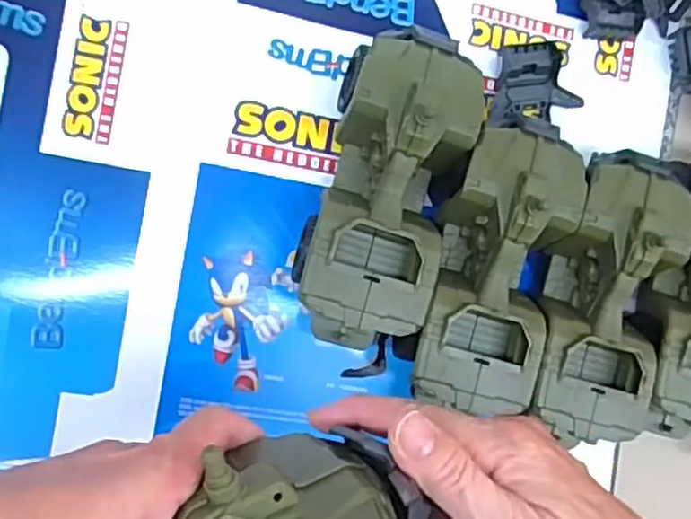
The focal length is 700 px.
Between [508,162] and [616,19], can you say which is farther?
[616,19]

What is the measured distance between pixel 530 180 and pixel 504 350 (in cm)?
11.0

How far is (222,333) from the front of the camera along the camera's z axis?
45.8cm

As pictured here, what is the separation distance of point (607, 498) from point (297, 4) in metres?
0.35

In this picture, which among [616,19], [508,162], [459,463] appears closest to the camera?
[459,463]

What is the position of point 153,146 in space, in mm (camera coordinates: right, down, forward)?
(-122, -72, 446)

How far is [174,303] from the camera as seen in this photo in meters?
0.45

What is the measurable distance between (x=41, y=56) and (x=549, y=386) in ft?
1.24

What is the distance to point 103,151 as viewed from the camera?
442 millimetres

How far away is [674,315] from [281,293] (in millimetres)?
257

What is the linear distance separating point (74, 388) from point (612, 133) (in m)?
0.41

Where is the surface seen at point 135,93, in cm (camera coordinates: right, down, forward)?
(-13.4, -10.6, 44.6)

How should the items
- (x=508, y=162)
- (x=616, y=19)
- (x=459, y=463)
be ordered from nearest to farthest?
(x=459, y=463) → (x=508, y=162) → (x=616, y=19)

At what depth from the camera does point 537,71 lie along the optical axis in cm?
48.2

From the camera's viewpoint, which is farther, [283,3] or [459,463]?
[283,3]

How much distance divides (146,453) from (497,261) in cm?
25.9

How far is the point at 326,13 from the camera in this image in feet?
1.54

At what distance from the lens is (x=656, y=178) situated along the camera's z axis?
17.39 inches

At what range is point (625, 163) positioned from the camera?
17.70 inches

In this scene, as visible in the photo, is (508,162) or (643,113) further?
(643,113)

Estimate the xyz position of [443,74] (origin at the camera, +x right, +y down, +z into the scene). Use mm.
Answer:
(58, -109, 412)

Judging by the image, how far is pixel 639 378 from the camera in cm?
44.2

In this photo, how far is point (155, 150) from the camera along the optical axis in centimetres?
44.6
